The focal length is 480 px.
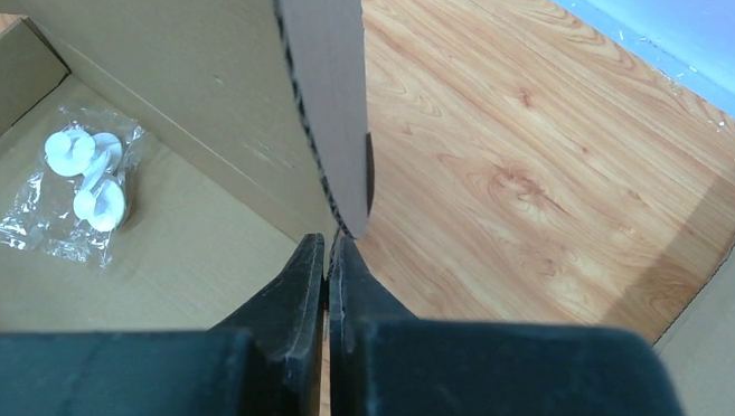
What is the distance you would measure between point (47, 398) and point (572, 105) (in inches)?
15.41

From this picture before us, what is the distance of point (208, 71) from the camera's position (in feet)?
0.552

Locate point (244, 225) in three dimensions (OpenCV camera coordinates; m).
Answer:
(-0.085, 0.012, 0.324)

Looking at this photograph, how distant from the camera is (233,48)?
0.141m

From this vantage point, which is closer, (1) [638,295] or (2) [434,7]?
(1) [638,295]

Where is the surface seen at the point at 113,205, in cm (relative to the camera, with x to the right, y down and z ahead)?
(-16.9, -0.2, 30.5)

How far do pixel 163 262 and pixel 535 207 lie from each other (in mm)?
257

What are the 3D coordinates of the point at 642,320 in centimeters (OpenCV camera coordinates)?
(17.6, 7.2, 32.6)

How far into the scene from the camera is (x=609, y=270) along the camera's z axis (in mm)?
334

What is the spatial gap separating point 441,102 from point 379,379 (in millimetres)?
346

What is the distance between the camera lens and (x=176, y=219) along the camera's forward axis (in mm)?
322

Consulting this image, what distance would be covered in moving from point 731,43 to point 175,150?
40.8 cm

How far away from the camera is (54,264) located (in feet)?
1.007

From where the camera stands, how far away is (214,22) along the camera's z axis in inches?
5.32

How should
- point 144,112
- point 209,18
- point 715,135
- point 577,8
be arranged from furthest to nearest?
point 577,8 > point 715,135 > point 144,112 > point 209,18

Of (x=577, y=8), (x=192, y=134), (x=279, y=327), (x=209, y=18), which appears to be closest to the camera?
(x=279, y=327)

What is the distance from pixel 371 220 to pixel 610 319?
16.5 cm

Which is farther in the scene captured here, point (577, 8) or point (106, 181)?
point (577, 8)

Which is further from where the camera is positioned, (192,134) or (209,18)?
(192,134)

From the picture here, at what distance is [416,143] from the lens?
13.85 inches

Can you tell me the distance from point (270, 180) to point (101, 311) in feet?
0.538

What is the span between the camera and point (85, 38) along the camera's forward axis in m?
0.241

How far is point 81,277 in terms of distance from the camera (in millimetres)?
306
